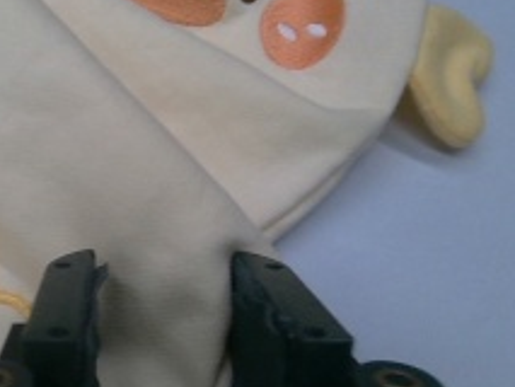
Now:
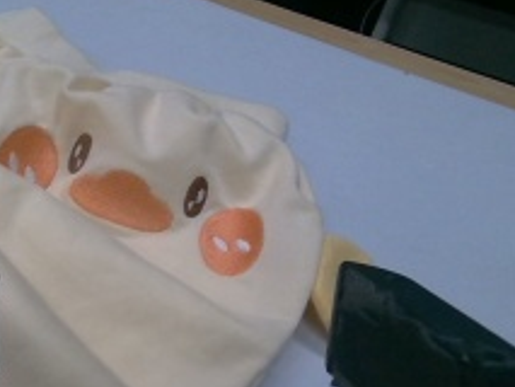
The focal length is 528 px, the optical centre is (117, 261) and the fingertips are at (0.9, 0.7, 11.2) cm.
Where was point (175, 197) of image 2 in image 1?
out of view
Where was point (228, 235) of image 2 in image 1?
[297, 21]
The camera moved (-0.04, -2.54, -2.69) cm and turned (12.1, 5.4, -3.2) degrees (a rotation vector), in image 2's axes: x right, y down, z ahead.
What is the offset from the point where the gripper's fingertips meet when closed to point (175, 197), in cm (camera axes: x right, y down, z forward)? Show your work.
In image 1: out of view, so can't triangulate
Estimated depth ≈ 20.4 cm
Right of the camera = (x - centre x) · depth / focal length = (175 - 117) · 20.4 / 528 = 2.2 cm
Down from the camera = (y - centre y) · depth / focal length = (197 - 261) · 20.4 / 528 = -2.5 cm
From the fingertips = (right, down, depth) - fingertips = (2.2, -2.5, 20.4) - (0.9, 0.7, 11.2) = (1.3, -3.2, 9.2) cm
Between the fingers? no
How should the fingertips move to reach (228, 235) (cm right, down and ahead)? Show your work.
In image 1: (297, 21)
Lens distortion: small
Corrected for the turn = (297, 21) rotated by (-12.1, -5.4, 3.2) degrees = (242, 158)
Disparity in y = 158 - 235 = -77 px
Pixels from centre = 158 - 261 = -103 px
Depth = (focal length · move down - pixels from centre · move ahead) / disparity = (528 · (-2.54) - (-103) · (-2.69)) / (-77) = (-1341.12 - 277.07) / (-77) = -1618.19 / (-77) = 21.0 cm
Right of the camera = (x - centre x) · depth / focal length = (228 - 117) · 21.0 / 528 = 4.4 cm
Down from the camera = (y - centre y) · depth / focal length = (235 - 261) · 21.0 / 528 = -1.0 cm
From the fingertips = (right, down, depth) - fingertips = (4.4, -1.0, 21.0) - (0.9, 0.7, 11.2) = (3.5, -1.7, 9.8) cm
Between the fingers? no
